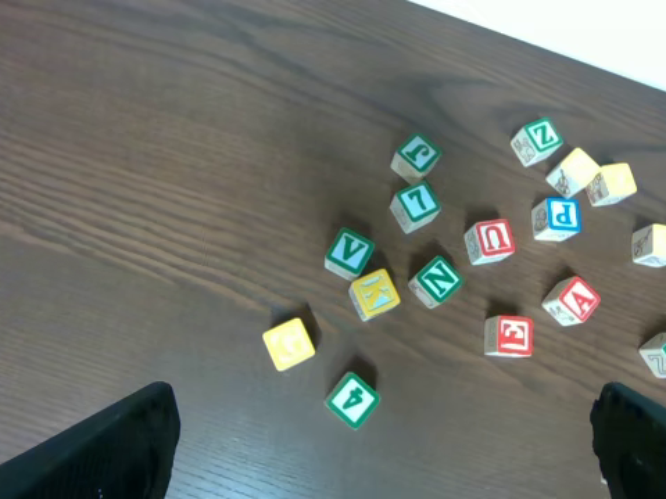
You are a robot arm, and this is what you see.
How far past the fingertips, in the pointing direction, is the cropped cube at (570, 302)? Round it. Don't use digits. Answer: twenty-five centimetres
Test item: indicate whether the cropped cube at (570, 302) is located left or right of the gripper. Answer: right
